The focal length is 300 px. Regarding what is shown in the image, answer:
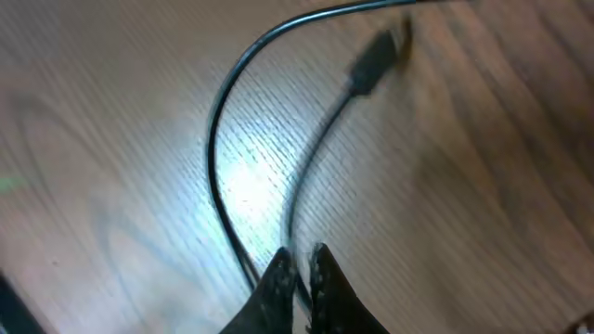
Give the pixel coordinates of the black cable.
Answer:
(212, 140)

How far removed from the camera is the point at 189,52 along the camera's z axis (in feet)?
0.593

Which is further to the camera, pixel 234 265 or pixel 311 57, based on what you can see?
pixel 234 265

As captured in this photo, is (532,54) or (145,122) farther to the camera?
(145,122)

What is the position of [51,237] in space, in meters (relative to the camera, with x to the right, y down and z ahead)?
(-0.211, 0.062, 0.259)

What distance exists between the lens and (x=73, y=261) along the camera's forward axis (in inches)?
10.06

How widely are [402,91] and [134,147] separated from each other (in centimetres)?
17.7

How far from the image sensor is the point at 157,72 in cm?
19.1

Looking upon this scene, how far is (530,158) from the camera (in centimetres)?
13.5

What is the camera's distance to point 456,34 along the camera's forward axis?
136 mm

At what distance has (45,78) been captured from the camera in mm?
224

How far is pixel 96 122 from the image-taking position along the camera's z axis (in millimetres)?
216

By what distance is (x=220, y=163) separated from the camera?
0.189m

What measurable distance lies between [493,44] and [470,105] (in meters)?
0.027

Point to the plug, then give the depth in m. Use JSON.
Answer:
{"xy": [372, 60], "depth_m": 0.149}

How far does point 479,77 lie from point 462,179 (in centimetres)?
4.8

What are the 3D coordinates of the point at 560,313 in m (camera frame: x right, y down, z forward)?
(0.128, 0.071, 0.144)

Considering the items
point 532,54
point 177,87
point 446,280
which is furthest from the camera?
point 177,87

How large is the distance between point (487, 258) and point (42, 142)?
319 millimetres
